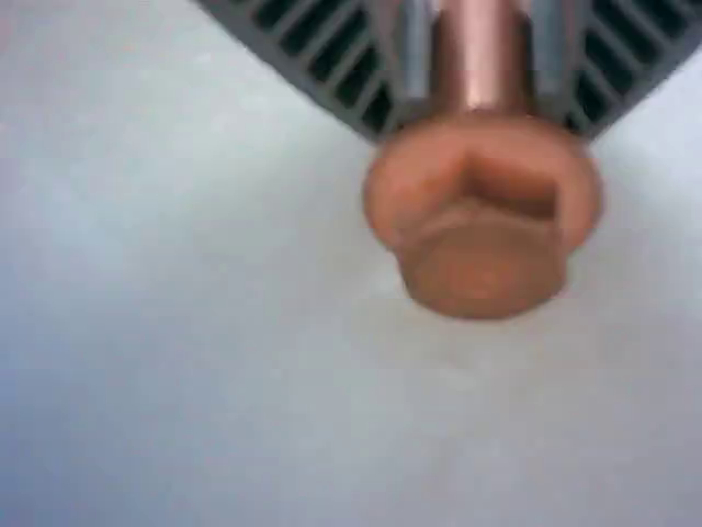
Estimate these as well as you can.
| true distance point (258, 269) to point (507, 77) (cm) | 7 |
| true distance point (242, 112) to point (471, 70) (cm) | 4 |
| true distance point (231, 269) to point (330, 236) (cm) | 3 |
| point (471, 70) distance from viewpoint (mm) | 71 |
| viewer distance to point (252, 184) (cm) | 10 |
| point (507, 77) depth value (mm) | 72 |
